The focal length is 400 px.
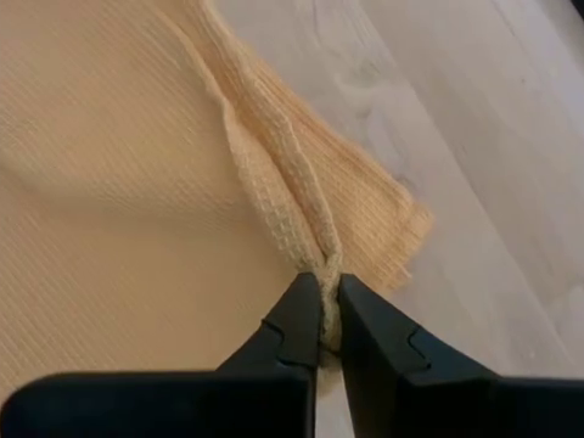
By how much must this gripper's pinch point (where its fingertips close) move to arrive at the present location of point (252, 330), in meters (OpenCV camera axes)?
(-0.032, 0.038, 0.095)

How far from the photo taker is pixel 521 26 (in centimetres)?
28.9

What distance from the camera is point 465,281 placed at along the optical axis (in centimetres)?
23.9

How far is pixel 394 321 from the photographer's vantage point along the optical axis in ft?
0.247

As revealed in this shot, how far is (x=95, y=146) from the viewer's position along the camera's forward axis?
0.200 meters

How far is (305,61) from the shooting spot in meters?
0.255

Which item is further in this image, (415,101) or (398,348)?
(415,101)

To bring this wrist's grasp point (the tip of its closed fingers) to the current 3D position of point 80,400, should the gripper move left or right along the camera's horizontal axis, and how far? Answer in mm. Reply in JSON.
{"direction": "left", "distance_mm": 30}

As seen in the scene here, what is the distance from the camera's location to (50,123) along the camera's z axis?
20.2 cm

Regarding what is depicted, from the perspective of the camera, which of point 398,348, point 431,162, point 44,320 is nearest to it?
point 398,348

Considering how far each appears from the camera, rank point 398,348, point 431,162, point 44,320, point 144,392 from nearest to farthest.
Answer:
point 144,392 → point 398,348 → point 44,320 → point 431,162

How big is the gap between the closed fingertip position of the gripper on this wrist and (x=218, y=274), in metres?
0.112

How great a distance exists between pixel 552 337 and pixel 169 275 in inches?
9.12

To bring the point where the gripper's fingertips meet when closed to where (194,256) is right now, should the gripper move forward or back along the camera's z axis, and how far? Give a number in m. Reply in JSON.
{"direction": "forward", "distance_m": 0.100}

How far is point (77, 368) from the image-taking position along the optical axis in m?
0.192

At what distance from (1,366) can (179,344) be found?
0.274ft

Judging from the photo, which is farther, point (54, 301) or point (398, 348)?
point (54, 301)

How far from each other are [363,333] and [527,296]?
21.5cm

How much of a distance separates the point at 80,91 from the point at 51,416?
0.211 meters

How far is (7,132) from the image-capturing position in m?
0.199

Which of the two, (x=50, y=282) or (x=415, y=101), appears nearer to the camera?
(x=50, y=282)

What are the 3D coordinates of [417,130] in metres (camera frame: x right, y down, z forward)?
(0.082, -0.057, 0.256)

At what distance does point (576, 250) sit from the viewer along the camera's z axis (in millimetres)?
255

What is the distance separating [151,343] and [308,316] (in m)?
0.147

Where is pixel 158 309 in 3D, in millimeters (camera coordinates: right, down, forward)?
(-68, 46, 201)

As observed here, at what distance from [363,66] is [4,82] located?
8.13 inches

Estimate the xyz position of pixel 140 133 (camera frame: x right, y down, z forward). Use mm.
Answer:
(-77, -44, 202)
